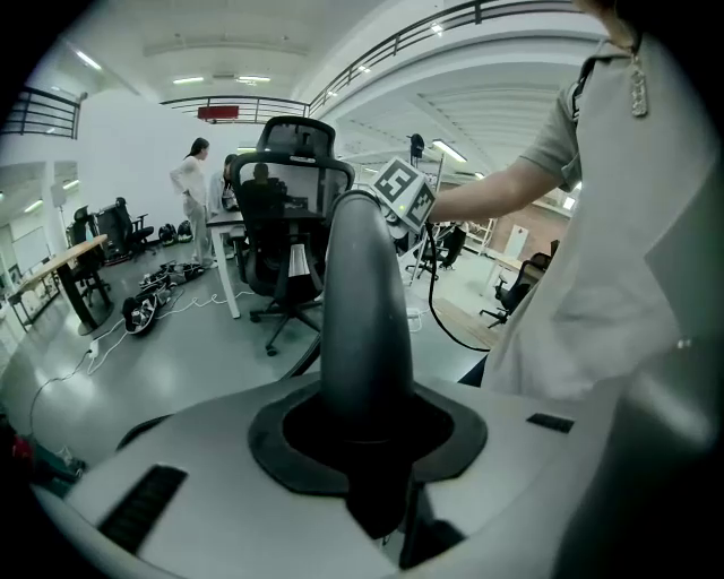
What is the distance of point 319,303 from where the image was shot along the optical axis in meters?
1.443

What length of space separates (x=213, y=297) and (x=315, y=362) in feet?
4.159

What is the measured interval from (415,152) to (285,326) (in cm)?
213.5

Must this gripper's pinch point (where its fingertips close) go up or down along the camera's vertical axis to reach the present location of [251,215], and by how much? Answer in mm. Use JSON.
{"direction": "up", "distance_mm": 353}

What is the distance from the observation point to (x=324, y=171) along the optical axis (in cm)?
62.9

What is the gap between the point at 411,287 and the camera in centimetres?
271.2

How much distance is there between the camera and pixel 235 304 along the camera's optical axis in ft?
3.867

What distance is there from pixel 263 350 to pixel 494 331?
256.4 cm

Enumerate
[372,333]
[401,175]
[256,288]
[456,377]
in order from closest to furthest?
[372,333] < [401,175] < [256,288] < [456,377]

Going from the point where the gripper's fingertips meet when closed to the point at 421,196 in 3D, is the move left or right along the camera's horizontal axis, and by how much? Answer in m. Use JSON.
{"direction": "right", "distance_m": 0.072}

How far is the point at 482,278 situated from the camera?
3.717m

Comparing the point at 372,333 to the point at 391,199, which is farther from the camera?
the point at 391,199

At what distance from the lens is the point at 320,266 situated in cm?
95.7

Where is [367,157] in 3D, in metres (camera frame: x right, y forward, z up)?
(0.074, 2.390, 2.086)

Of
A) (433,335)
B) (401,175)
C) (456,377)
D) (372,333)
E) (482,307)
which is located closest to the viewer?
(372,333)

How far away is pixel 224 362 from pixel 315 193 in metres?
1.143

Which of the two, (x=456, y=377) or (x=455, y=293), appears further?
(x=455, y=293)

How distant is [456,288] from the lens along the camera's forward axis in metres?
2.993

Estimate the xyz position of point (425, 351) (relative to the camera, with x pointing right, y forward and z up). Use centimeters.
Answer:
(49.3, 124.0, -50.6)

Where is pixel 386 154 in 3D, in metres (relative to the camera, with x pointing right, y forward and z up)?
(0.327, 2.003, 1.821)

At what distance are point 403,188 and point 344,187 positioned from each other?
654 millimetres

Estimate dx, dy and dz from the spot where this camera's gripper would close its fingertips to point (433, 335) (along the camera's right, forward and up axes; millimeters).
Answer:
(615, 1291, -376)

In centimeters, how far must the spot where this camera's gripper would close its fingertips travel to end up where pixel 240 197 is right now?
77.5

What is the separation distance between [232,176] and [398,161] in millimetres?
654

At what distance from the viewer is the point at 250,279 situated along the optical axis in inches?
29.85

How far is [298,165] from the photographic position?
1.811ft
